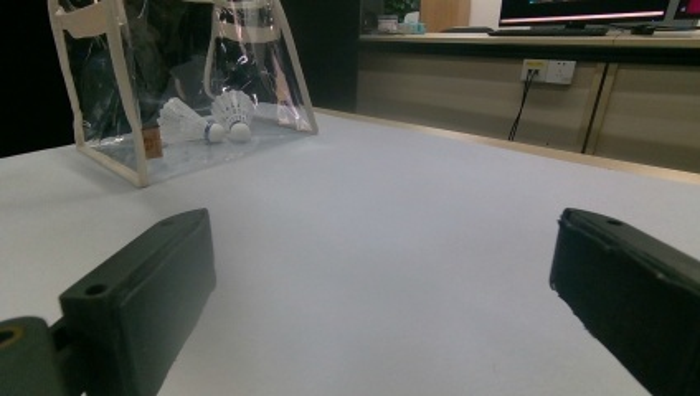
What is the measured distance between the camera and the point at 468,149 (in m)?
0.442

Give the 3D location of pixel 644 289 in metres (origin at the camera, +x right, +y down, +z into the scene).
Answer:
(0.052, 0.016, 0.062)

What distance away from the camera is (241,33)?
427 millimetres

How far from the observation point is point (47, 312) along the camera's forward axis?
20.8 centimetres

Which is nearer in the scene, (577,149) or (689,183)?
(689,183)

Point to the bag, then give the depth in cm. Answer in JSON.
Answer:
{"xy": [124, 75], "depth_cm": 32.1}

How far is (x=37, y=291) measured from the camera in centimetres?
22.6

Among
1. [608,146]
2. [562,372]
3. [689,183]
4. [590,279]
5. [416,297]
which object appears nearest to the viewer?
[590,279]

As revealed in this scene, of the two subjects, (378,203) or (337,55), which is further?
(337,55)

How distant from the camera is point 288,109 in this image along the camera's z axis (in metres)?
0.493

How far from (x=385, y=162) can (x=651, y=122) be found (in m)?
1.224

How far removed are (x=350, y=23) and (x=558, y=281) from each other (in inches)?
48.47

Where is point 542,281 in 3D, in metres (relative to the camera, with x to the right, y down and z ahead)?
(0.121, 0.052, 0.223)

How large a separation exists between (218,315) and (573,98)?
1.445 metres

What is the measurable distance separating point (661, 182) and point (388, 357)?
345 mm

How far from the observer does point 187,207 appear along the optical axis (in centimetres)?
32.4

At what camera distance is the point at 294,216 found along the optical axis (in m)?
0.302

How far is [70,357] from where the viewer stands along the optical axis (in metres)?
0.049
